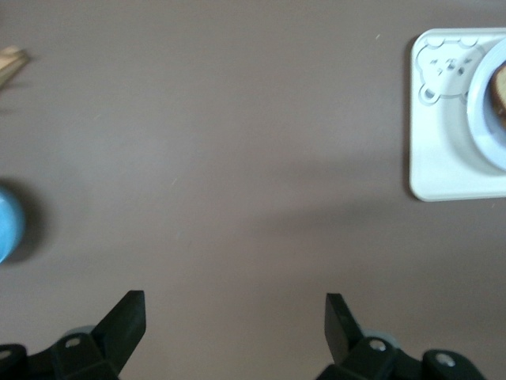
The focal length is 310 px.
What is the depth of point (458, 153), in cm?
50.7
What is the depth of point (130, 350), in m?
0.134
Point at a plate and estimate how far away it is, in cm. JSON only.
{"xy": [487, 130], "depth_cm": 48.7}
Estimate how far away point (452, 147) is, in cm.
50.5
